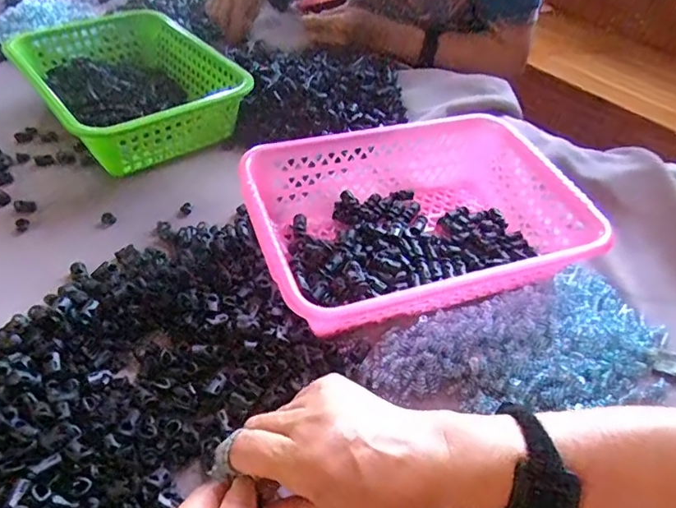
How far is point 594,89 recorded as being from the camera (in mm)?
1445

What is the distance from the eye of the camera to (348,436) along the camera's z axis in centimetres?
26.7

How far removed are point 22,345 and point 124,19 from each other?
0.57 m

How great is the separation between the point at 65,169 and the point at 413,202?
16.25 inches

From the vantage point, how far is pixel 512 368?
0.42 meters

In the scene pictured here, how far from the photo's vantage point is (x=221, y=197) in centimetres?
57.5

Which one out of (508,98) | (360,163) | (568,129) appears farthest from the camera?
(568,129)

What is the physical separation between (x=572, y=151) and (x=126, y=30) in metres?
0.67

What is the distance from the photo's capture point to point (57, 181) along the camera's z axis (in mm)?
577

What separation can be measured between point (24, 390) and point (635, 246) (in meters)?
0.58

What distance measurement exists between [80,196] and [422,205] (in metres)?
0.39

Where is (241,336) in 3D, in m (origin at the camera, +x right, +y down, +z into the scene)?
(-0.081, 0.069, 0.421)

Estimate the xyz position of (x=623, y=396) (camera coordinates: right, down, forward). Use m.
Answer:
(0.234, 0.117, 0.422)

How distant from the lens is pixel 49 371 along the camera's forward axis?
37.5cm

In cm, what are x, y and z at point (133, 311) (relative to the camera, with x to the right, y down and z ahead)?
(-17.5, 4.9, 42.8)

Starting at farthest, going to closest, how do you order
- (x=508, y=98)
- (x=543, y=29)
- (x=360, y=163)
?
(x=543, y=29) → (x=508, y=98) → (x=360, y=163)

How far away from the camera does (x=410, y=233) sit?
53.4 cm

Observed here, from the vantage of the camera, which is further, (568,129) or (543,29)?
(543,29)

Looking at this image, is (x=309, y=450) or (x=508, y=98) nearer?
(x=309, y=450)

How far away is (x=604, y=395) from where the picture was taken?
1.375ft

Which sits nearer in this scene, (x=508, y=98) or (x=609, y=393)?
(x=609, y=393)

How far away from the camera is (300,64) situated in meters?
0.71

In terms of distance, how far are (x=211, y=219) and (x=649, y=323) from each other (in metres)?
0.45
